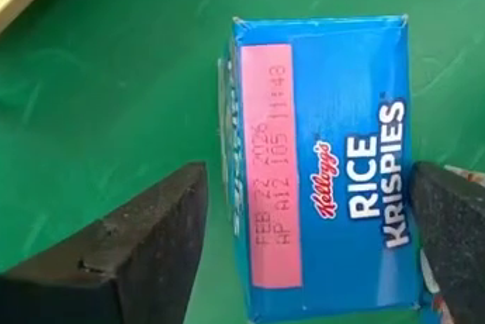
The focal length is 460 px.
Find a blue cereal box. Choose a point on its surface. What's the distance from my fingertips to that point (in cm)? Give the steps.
Where the fingertips would meet: at (311, 181), depth ≈ 11.0 cm
Blue cereal box: at (322, 168), depth ≈ 10.4 cm
Forward = object depth - fingertip depth = 10.4 - 11.0 = -0.6 cm
Right of the fingertips ≈ 0.2 cm
Down from the fingertips ≈ -0.4 cm
Distance = √(forward² + right² + down²) = √((-0.6)² + 0.2² + (-0.4)²) = 0.7 cm
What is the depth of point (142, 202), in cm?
8.2
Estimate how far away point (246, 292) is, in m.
0.108
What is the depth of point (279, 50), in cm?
10.2
